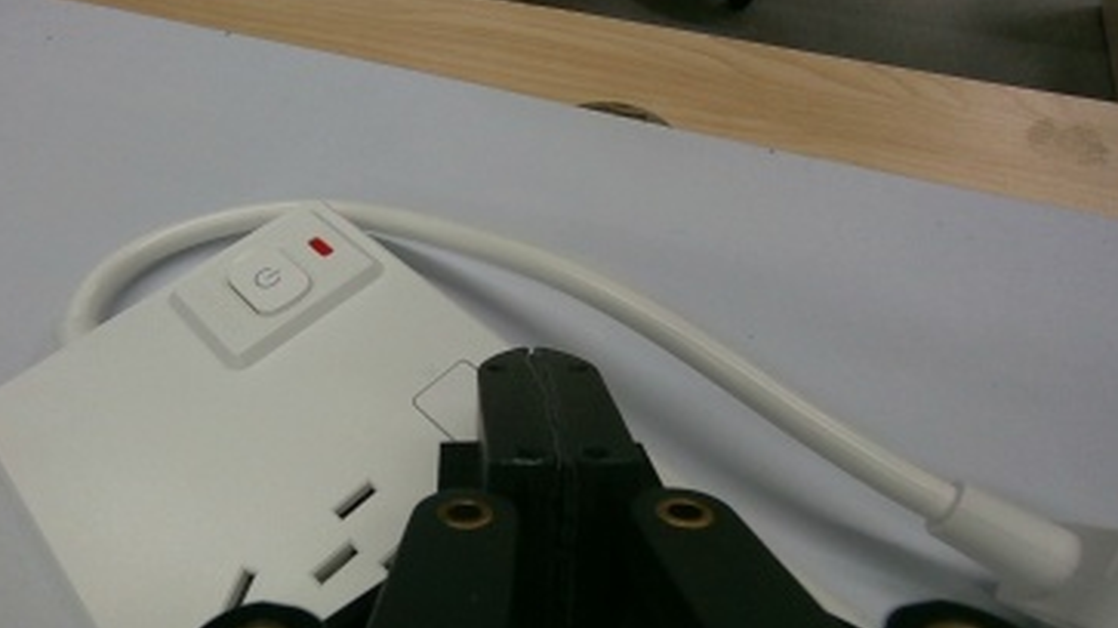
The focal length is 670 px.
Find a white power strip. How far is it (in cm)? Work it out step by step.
Position in the image: (217, 438)
Edge pixels: (64, 562), (468, 314)
Size in pixels = √((468 − 64)² + (562 − 314)²) = 474 px
Real size ≈ 8.4 cm
Depth = focal length × real size / size in pixels = 670 × 8.4 / 474 = 11.9 cm
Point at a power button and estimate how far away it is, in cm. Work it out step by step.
Position in the image: (269, 278)
Edge pixels: (247, 298), (286, 259)
Size in pixels = √((286 − 247)² + (298 − 259)²) = 55 px
Real size ≈ 1.2 cm
Depth = focal length × real size / size in pixels = 670 × 1.2 / 55 = 14.6 cm
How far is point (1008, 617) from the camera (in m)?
0.119
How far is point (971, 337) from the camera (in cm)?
16.0
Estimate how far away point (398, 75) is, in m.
0.235
